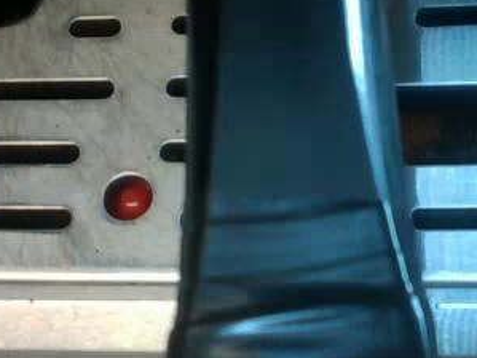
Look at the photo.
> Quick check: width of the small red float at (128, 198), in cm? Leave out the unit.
1.1
